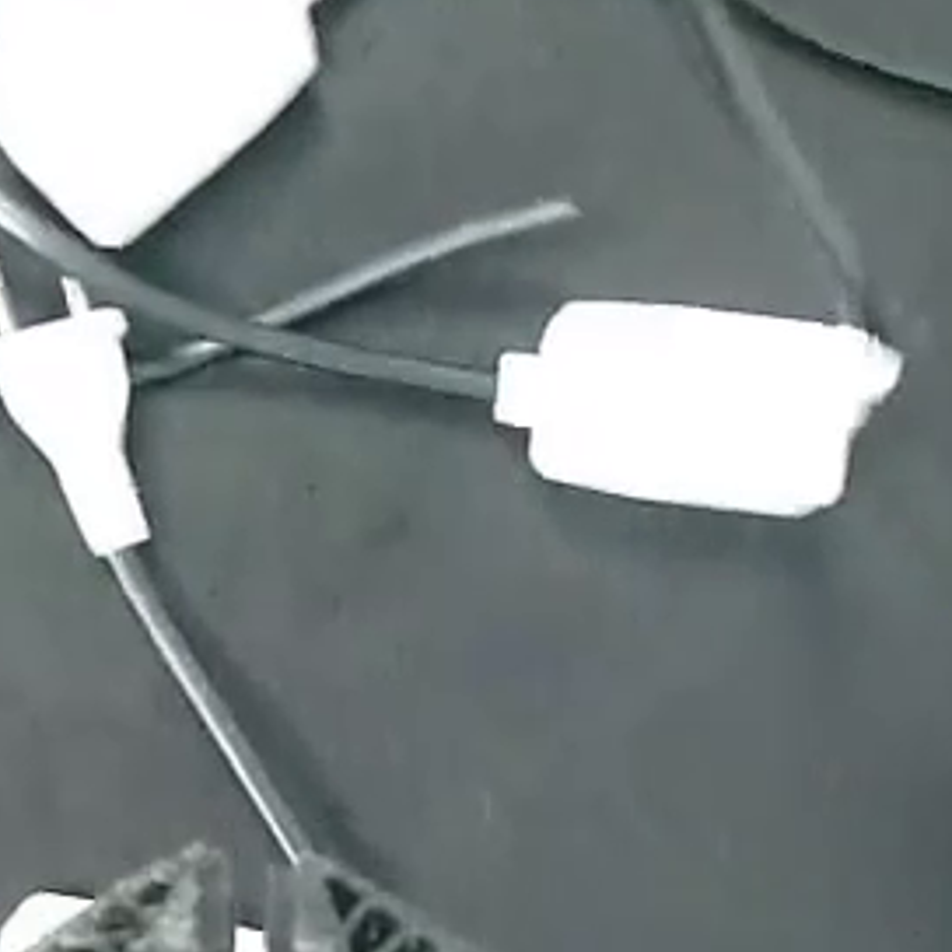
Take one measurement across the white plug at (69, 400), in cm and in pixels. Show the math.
Actual span: about 2.2 cm
Endpoints: (3, 408), (132, 394)
Span in pixels = sqrt((132 - 3)^2 + (408 - 394)^2) = 130 px
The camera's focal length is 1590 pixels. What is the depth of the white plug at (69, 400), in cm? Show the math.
Depth = focal length * actual span / span in pixels = 1590 * 2.2 / 130 = 26.9 cm
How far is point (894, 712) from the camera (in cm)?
28.8
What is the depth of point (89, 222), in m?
0.265
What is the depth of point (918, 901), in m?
0.288
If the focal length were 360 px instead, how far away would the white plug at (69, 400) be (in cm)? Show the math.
Depth = focal length * actual span / span in pixels = 360 * 2.2 / 130 = 6.1 cm
